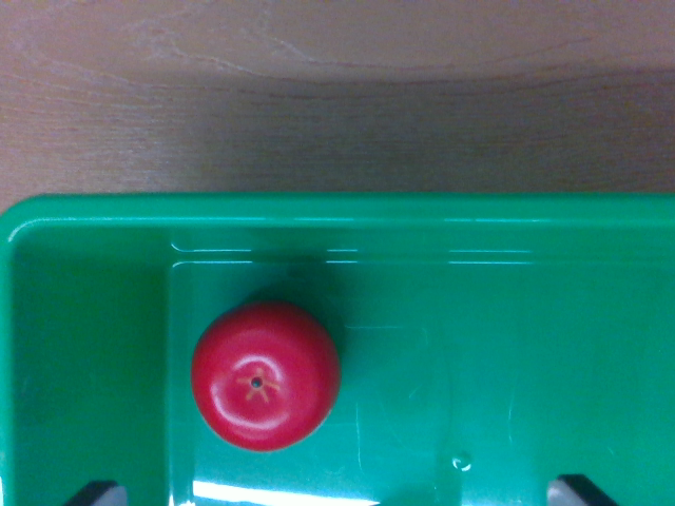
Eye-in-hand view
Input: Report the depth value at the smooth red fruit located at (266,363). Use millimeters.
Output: 305 mm
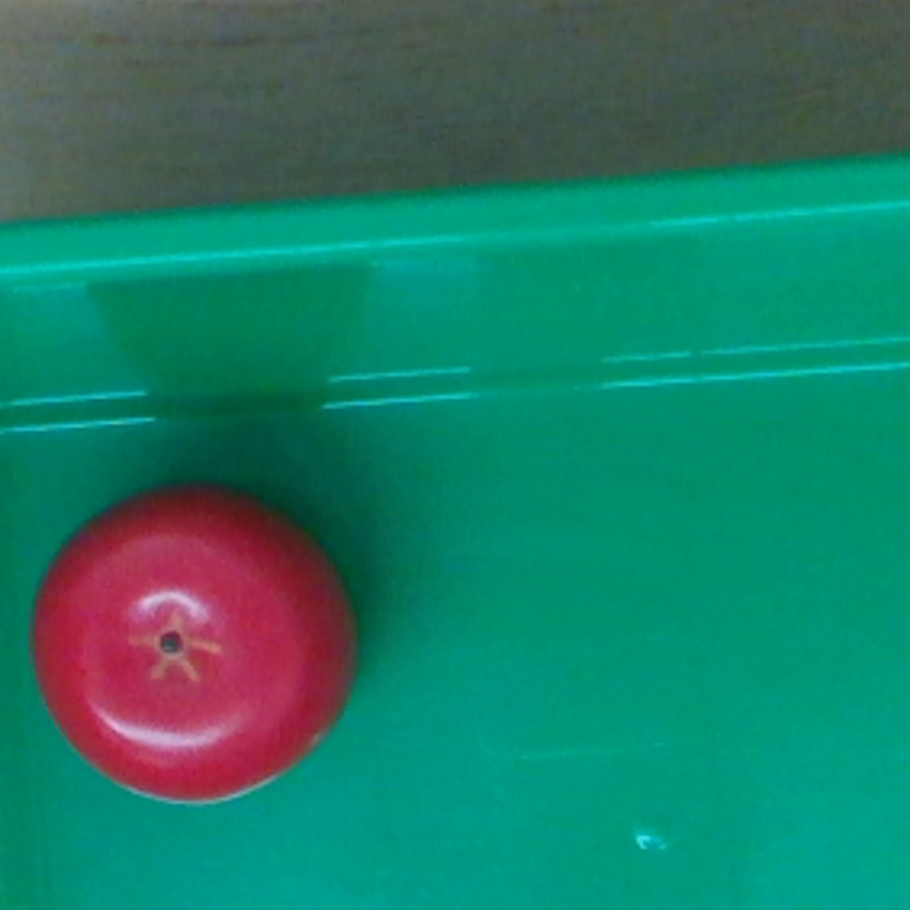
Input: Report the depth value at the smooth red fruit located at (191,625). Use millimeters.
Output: 435 mm
